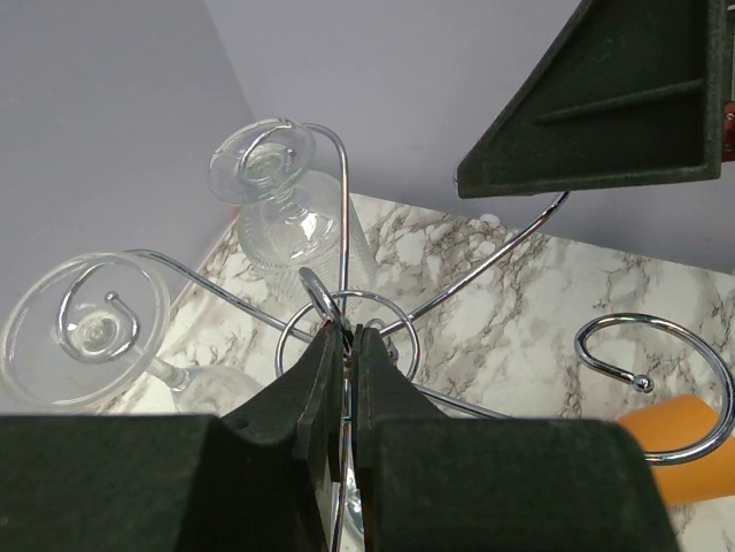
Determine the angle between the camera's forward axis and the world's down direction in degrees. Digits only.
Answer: 35
